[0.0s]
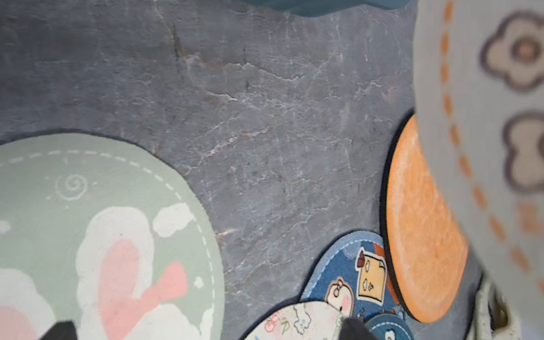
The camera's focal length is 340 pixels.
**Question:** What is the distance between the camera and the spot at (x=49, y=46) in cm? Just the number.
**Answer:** 13.5

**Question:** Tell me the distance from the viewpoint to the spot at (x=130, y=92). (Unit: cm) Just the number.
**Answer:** 16.5

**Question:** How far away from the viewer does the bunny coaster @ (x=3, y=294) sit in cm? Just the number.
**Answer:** 12.7

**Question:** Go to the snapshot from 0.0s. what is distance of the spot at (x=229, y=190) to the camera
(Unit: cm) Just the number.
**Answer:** 21.6

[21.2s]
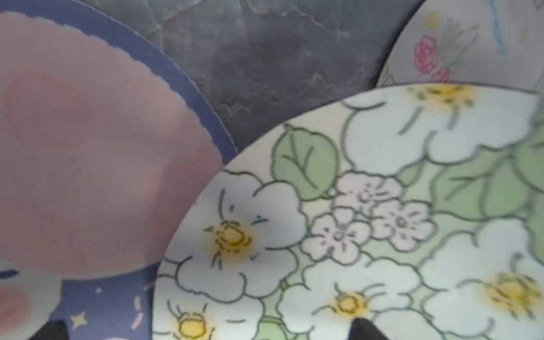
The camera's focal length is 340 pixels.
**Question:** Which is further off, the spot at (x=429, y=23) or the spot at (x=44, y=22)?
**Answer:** spot at (x=429, y=23)

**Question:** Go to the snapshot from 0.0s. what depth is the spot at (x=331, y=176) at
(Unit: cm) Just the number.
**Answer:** 29.2

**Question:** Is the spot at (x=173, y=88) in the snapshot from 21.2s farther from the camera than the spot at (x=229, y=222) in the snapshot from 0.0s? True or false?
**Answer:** False

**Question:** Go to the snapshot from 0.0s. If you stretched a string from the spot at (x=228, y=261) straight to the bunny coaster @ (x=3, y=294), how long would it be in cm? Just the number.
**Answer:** 12.4

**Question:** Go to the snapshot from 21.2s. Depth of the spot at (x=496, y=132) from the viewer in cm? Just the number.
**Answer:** 11.0

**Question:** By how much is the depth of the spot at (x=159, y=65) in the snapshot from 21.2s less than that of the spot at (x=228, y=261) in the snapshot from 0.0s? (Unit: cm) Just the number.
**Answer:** 10.8

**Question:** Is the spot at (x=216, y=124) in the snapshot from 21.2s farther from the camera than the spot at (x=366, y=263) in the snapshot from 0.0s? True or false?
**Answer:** False

